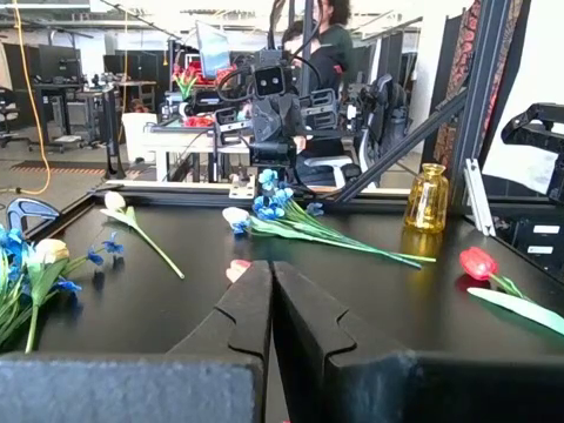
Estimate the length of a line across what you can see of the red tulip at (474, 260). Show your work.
Physical size ~ 4.5 cm
Opposite edges: (464, 250), (489, 276)
Size in the image = sqrt((489 - 464)**2 + (276 - 250)**2) = 36 px
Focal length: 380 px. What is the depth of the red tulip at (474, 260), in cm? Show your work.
Distance from the camera = focal length * physical size / size in the image = 380 * 4.5 / 36 = 47.5 cm
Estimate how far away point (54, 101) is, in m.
5.19
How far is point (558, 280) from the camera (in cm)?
49.0
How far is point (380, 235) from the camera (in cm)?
63.1
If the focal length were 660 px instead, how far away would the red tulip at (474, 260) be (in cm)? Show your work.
Distance from the camera = focal length * physical size / size in the image = 660 * 4.5 / 36 = 82.5 cm
